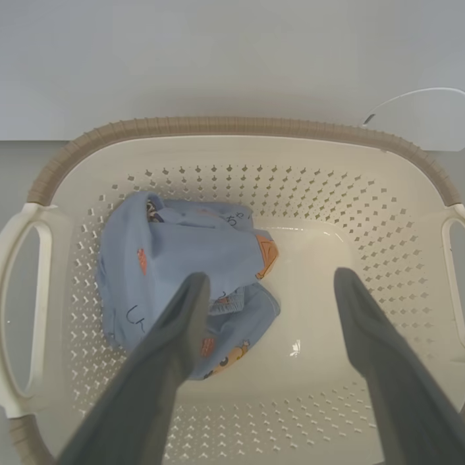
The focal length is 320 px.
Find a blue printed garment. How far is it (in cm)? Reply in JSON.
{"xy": [176, 254], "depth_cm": 22.5}
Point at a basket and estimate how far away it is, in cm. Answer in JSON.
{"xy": [255, 125], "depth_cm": 23.5}
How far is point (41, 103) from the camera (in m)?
0.267
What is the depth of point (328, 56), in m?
0.241
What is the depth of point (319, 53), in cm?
23.8
